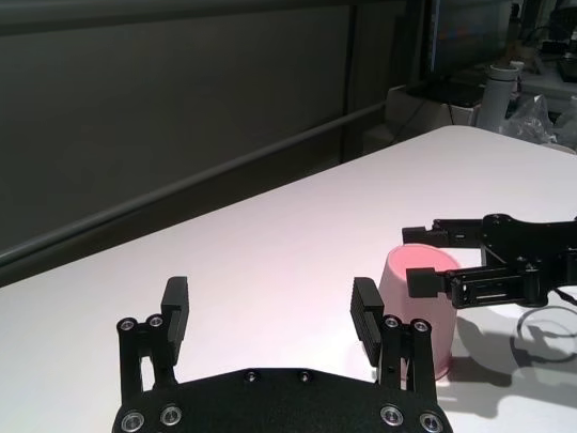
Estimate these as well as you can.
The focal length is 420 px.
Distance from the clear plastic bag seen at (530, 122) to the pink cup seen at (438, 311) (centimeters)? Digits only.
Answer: 99.0
